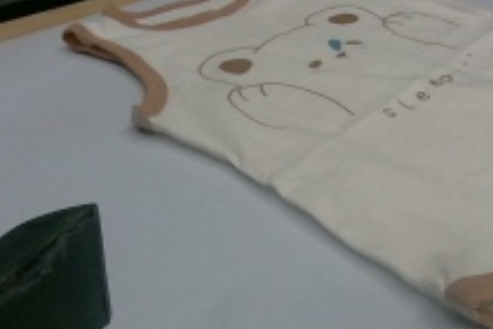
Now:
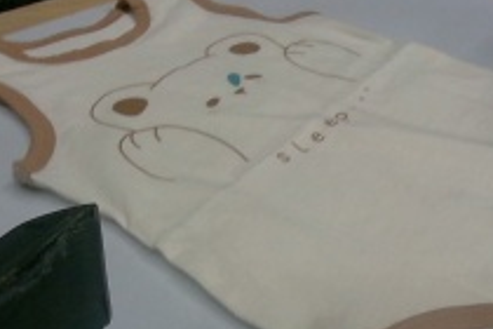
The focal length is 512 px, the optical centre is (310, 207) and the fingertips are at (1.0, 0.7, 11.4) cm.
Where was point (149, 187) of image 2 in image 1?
[260, 133]
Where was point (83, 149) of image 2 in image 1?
[194, 100]
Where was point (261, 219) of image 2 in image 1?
[372, 165]
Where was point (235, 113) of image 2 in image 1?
[339, 74]
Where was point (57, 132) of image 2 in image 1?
[169, 86]
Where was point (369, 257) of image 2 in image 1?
[486, 203]
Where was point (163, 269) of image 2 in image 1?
[276, 204]
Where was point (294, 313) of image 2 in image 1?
[412, 249]
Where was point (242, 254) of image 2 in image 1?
[355, 194]
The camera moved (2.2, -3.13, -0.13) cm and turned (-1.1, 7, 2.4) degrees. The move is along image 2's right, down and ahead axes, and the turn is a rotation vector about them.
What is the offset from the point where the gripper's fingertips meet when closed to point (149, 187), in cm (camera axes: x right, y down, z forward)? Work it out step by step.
Same point in image 1: (260, 133)
Lens distortion: small
Without the rotation = (260, 133) rotated by (1.1, -7, -2.4) degrees = (192, 125)
Disparity in y = 125 − 187 = -62 px
Pixels from centre = 125 − 207 = -82 px
Depth = (focal length × move down − pixels from centre × move ahead) ÷ disparity = (512 × (-3.13) − (-82) × (-0.13)) ÷ (-62) = (-1602.56 − 10.66) ÷ (-62) = -1613.22 ÷ (-62) = 26.0 cm
Right of the camera = (x − centre x) × depth ÷ focal length = (149 − 310) × 26.0 ÷ 512 = -8.2 cm
Down from the camera = (y − centre y) × depth ÷ focal length = (187 − 207) × 26.0 ÷ 512 = -1.0 cm
From the fingertips = (right, down, depth) − fingertips = (-8.2, -1.0, 26.0) − (1.0, 0.7, 11.4) = (-9.2, -1.7, 14.6) cm
Is that point where the fingertips would close? no
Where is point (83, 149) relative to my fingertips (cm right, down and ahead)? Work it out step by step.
Same point in image 1: (194, 100)
Lens distortion: small
Without the rotation = (194, 100) rotated by (1.1, -7, -2.4) degrees = (121, 92)
Disparity in y = 92 − 149 = -57 px
Pixels from centre = 92 − 207 = -115 px
Depth = (focal length × move down − pixels from centre × move ahead) ÷ disparity = (512 × (-3.13) − (-115) × (-0.13)) ÷ (-57) = (-1602.56 − 14.95) ÷ (-57) = -1617.51 ÷ (-57) = 28.4 cm
Right of the camera = (x − centre x) × depth ÷ focal length = (83 − 310) × 28.4 ÷ 512 = -12.6 cm
Down from the camera = (y − centre y) × depth ÷ focal length = (149 − 207) × 28.4 ÷ 512 = -3.2 cm
From the fingertips = (right, down, depth) − fingertips = (-12.6, -3.2, 28.4) − (1.0, 0.7, 11.4) = (-13.6, -3.9, 17.0) cm
Is that point where the fingertips would close? no
